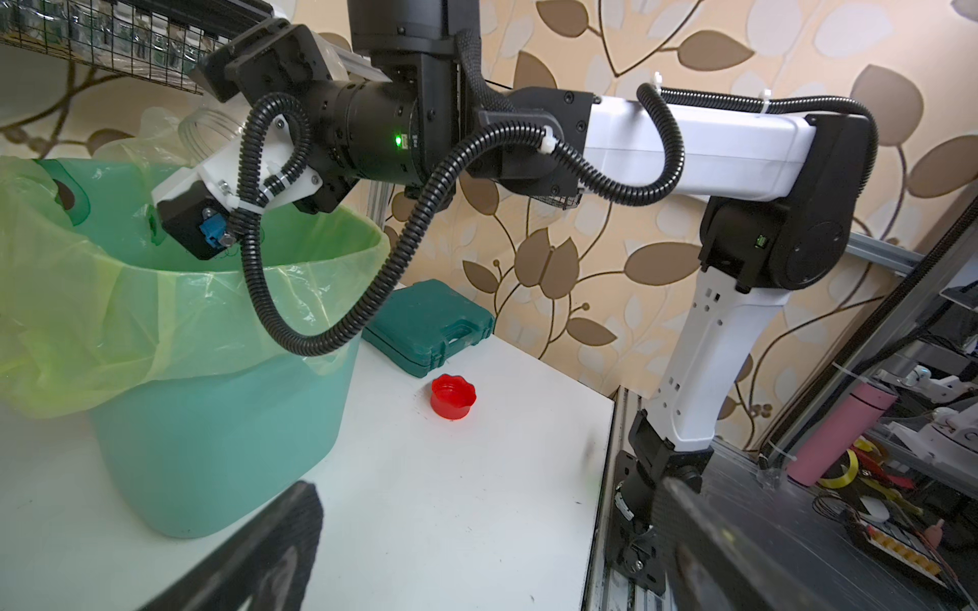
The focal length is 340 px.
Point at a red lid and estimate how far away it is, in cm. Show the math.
Location: (453, 393)
Endpoints: (431, 394), (475, 400)
Span in pixels = sqrt((475 - 431)**2 + (400 - 394)**2) = 44 px
Physical span ~ 7.0 cm
Distance = focal length * physical span / span in pixels = 340 * 7.0 / 44 = 54.1 cm
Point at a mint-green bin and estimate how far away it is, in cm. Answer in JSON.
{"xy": [134, 338], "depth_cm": 19.5}
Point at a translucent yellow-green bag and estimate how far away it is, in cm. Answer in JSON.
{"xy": [117, 312], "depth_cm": 18.9}
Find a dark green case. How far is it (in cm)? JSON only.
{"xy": [426, 323], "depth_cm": 63.3}
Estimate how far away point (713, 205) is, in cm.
35.1
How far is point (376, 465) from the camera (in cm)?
42.2
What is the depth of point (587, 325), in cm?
77.3
